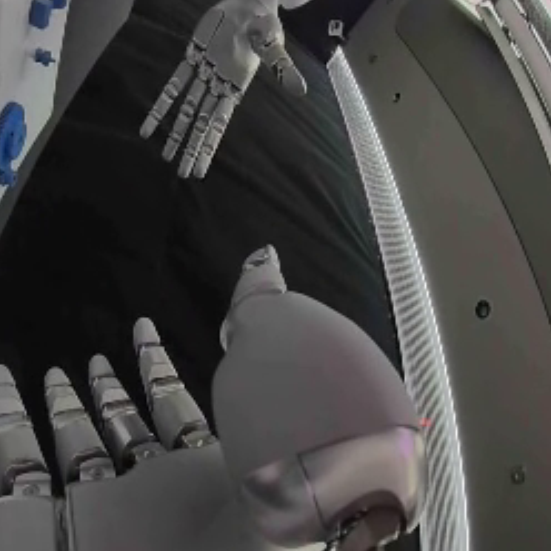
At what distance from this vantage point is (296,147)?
64.51 inches

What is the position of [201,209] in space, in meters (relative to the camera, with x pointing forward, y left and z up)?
(0.951, 0.241, 0.174)

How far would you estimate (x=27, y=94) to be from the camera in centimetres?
23.7

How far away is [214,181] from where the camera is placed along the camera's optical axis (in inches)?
42.24

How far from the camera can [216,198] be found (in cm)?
104.1

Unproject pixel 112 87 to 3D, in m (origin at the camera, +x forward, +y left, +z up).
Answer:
(0.908, 0.584, 0.566)

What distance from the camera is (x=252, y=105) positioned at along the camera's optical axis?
1.478 metres

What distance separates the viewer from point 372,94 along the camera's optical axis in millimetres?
2461

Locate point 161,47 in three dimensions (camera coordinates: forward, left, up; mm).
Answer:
(1187, 510, 874)

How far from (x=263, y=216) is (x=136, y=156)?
1.700 feet

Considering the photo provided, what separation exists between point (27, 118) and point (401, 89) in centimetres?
277.3

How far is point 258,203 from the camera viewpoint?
1.198 metres

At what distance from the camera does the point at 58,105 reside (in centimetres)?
38.5

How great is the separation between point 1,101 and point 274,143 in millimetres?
1386

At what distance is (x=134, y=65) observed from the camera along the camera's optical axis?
40.43 inches
